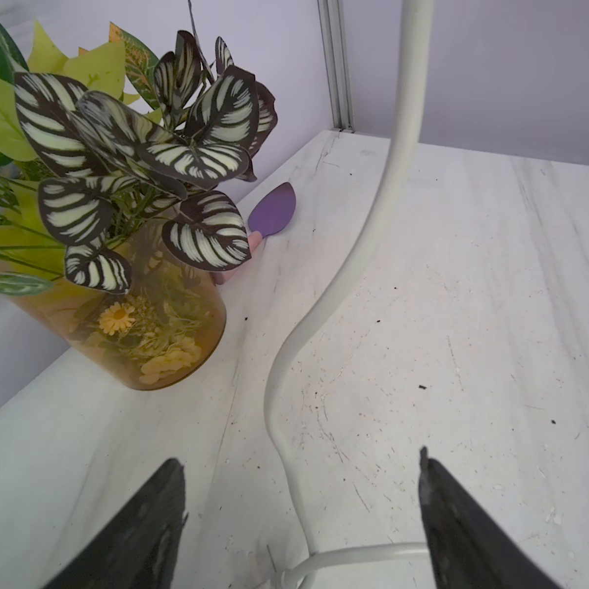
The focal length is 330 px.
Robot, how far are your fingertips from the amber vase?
approx. 0.253 m
